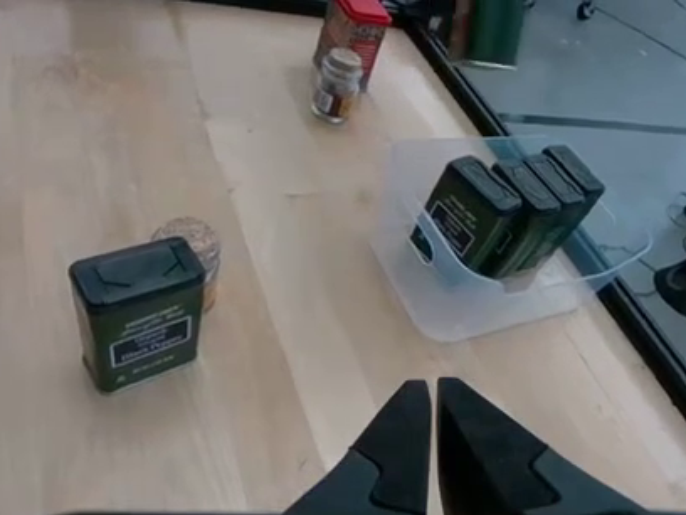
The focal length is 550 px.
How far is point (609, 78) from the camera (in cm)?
321.7
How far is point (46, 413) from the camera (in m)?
0.287
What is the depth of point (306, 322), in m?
0.379
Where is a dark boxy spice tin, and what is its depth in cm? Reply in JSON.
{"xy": [137, 285], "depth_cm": 25.8}
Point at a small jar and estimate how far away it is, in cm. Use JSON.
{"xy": [338, 76], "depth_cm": 50.7}
